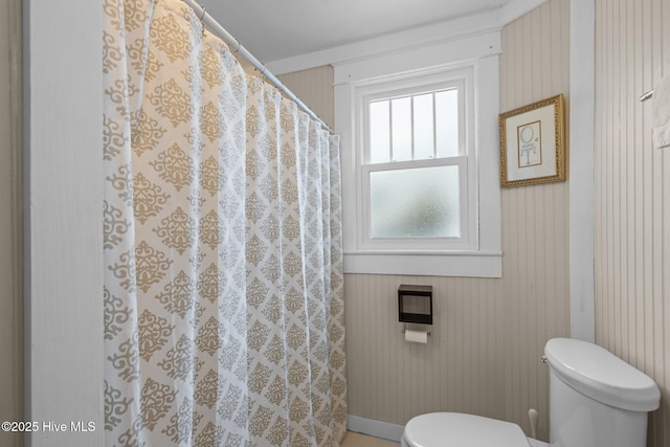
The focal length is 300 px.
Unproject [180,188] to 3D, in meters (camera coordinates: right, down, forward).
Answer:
(-0.41, -0.09, 0.80)

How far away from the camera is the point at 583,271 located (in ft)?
4.29

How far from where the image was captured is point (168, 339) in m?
0.76

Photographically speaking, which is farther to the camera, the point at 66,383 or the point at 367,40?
the point at 367,40

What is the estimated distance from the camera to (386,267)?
1812 millimetres

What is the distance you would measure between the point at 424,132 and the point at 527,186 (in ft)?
2.09

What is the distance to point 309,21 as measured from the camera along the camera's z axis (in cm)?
167

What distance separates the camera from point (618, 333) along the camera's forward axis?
108 cm

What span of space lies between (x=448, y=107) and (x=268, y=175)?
1.17 m

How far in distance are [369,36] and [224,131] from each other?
1.30 m

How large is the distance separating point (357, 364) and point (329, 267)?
0.66 m

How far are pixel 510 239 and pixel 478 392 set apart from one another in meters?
0.83

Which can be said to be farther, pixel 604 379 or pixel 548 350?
pixel 548 350

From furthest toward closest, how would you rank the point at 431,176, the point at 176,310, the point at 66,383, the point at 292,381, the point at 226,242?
the point at 431,176 > the point at 292,381 > the point at 226,242 > the point at 176,310 > the point at 66,383

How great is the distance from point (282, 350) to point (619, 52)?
5.49 ft

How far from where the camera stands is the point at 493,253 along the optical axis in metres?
1.60

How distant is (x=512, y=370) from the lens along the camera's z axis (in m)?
1.54

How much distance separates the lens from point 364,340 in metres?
1.86

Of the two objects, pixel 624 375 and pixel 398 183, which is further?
pixel 398 183

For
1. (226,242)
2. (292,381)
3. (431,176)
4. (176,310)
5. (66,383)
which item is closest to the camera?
(66,383)

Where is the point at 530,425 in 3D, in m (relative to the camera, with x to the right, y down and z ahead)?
(0.97, 1.00, 1.50)

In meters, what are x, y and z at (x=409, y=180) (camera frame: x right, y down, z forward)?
(0.46, -0.26, 1.85)

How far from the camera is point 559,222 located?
4.62 feet
